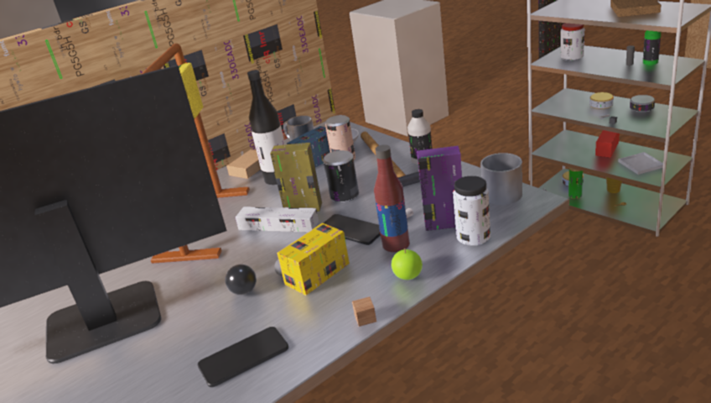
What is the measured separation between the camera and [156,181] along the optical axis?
121.7 cm

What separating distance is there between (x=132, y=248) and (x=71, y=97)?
31.7 centimetres

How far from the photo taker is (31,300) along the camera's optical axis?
4.596 feet

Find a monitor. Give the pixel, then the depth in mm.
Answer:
(100, 201), 1191 mm

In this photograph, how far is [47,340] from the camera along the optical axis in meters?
1.255

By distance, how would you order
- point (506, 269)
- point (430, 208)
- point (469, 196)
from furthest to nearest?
point (506, 269), point (430, 208), point (469, 196)

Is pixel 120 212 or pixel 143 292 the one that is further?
pixel 143 292

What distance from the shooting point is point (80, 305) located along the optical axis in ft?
4.040

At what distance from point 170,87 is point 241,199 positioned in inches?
21.57

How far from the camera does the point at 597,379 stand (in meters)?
1.810

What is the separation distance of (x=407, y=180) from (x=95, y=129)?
745 mm

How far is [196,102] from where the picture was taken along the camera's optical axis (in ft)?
5.020

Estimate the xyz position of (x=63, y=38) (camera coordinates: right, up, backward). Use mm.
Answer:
(-679, 379, -1488)

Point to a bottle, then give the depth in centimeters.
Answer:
(390, 203), 129.7 centimeters

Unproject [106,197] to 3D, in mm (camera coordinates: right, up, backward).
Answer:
(-464, 7, -1192)

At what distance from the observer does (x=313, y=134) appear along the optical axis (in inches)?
69.58

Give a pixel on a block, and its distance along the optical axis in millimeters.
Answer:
(364,311), 1157 millimeters

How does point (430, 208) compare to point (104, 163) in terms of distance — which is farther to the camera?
point (430, 208)

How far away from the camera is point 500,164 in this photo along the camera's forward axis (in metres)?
1.501

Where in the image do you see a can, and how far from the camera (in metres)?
(339,134), 1.700 metres

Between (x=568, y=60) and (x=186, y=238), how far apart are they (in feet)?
5.503
